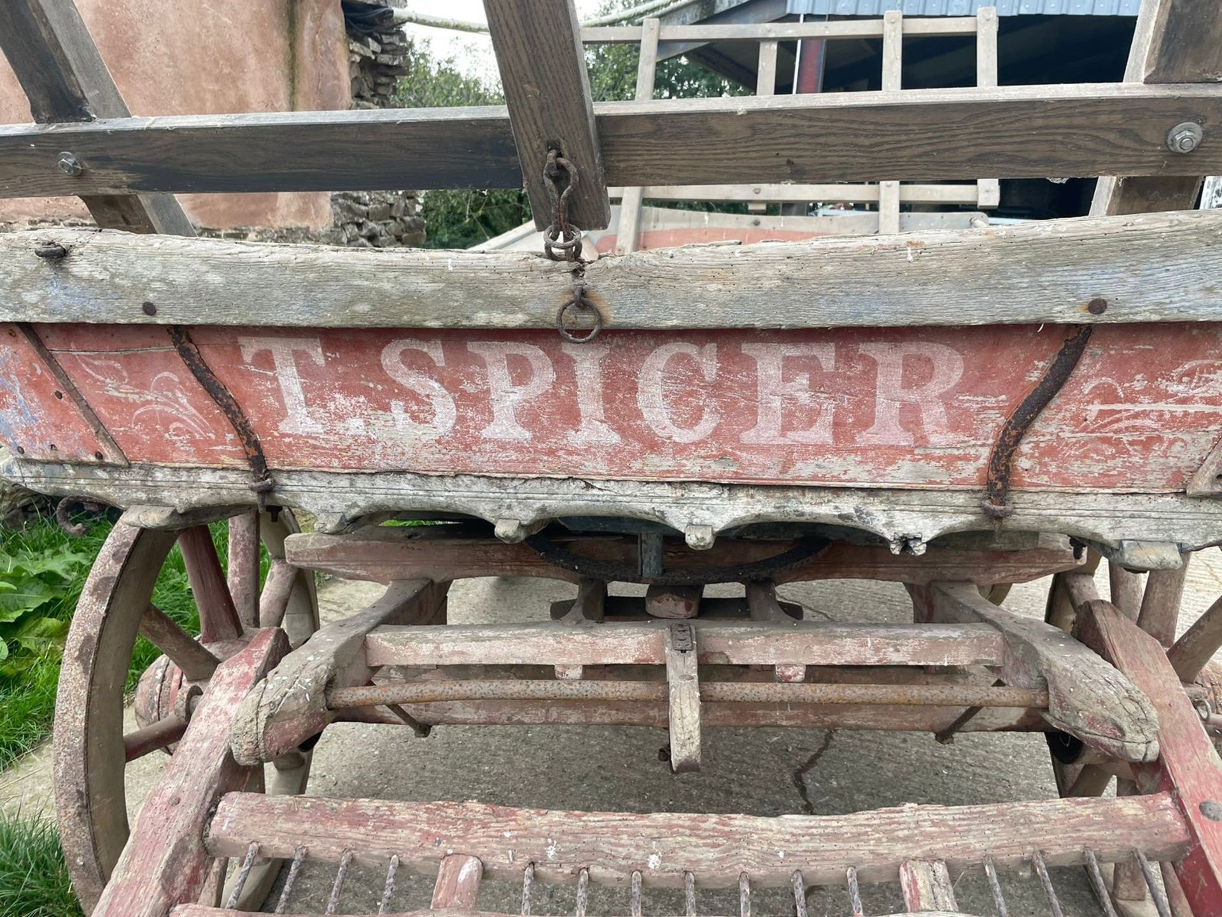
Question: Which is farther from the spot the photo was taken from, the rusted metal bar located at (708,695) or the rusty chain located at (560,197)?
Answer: The rusted metal bar.

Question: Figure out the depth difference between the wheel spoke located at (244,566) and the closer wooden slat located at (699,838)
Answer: 77.3 cm.

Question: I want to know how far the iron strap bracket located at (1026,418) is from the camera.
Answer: 109.4 cm.

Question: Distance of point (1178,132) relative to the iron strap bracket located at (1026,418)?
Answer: 32.5 cm.

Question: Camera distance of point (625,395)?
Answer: 115.3 cm.

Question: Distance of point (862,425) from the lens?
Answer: 113.1 cm.

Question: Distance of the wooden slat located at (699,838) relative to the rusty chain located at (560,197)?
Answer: 70.6 cm.

